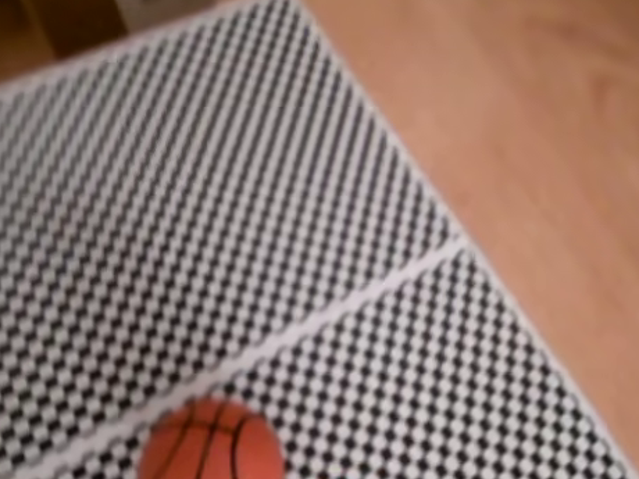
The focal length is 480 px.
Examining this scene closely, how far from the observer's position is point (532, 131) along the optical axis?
30.1cm

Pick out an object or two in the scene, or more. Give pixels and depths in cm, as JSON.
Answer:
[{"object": "ball", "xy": [210, 464], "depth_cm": 17.1}]

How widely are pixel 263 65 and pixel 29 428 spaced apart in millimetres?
225

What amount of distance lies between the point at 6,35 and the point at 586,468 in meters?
0.937

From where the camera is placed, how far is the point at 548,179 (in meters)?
0.293

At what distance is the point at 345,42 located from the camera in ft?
0.981

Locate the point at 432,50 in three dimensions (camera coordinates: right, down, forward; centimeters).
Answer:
(6.8, -11.4, 30.6)

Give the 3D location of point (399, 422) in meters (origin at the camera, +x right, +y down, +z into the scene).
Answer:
(0.040, 0.091, 0.238)

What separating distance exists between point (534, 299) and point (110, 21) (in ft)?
1.473

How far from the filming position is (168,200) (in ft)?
0.825

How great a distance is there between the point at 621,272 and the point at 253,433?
0.227m

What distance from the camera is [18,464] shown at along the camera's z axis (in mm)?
205

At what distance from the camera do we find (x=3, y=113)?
25.0 centimetres

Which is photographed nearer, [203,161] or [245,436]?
[245,436]

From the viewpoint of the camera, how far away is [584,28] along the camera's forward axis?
33.1cm

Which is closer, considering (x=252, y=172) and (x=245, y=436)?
(x=245, y=436)

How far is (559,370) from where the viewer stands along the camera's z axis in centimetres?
25.8

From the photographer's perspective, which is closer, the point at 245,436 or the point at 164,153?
the point at 245,436
